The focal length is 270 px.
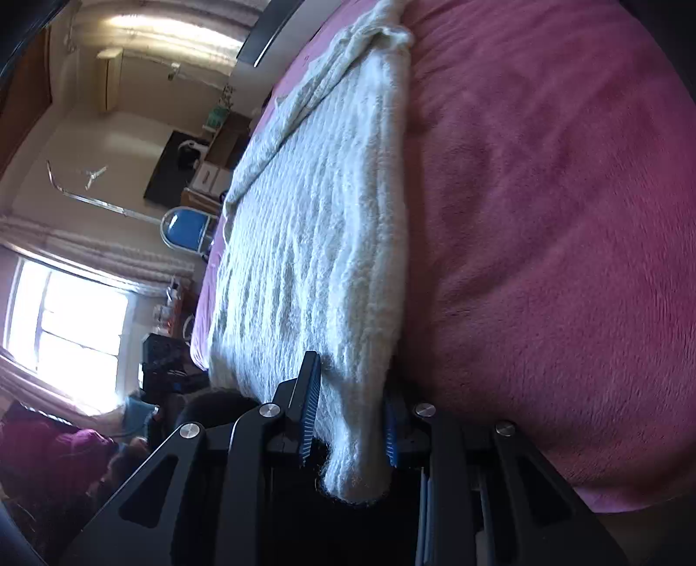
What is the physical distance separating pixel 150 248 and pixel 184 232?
0.58 metres

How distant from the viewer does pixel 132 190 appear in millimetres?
1717

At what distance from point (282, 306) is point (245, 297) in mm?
110

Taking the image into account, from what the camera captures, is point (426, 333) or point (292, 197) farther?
point (292, 197)

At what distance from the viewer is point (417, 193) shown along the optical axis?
4.49 inches

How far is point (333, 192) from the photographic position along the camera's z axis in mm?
169

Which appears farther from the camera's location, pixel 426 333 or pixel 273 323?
pixel 273 323

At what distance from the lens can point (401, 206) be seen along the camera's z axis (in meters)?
0.12

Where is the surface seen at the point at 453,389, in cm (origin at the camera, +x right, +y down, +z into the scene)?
(3.8, 3.3, 8.2)

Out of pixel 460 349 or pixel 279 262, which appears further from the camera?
pixel 279 262

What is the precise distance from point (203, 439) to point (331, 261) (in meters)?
0.11

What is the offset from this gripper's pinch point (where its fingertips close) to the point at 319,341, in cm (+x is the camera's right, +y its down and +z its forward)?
(-1.3, -1.1, 0.9)

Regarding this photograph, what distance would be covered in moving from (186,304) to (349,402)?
1.86 m

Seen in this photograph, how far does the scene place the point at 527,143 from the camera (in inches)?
2.73

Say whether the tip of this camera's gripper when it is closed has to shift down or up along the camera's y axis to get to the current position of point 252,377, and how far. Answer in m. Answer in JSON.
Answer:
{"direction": "down", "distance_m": 0.036}

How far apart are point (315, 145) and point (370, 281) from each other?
185mm

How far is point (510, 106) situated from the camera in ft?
0.25

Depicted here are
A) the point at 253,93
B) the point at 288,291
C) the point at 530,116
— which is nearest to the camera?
the point at 530,116

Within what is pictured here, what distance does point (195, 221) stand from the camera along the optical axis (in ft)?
5.00

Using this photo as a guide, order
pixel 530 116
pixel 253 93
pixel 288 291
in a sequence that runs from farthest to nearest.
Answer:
pixel 253 93
pixel 288 291
pixel 530 116

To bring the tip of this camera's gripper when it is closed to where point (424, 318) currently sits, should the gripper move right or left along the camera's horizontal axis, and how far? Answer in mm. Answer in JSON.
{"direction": "right", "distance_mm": 29}

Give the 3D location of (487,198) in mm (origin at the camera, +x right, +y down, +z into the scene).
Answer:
(52, -33, 83)

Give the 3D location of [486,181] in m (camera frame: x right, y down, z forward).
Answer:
(0.053, -0.041, 0.083)

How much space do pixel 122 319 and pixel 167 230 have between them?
0.90 metres

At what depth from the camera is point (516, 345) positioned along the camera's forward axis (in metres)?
0.07

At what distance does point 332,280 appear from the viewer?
0.14m

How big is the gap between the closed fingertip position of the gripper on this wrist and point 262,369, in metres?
0.10
